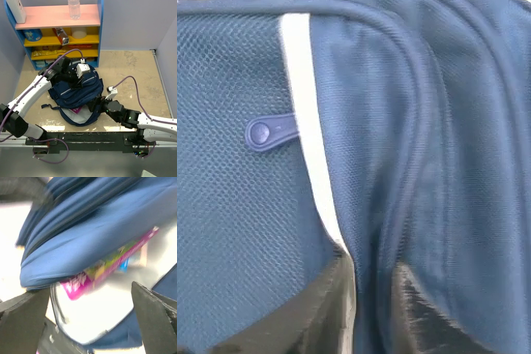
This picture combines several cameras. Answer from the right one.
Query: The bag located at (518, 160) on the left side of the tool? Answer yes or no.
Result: no
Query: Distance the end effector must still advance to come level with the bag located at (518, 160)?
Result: 1 in
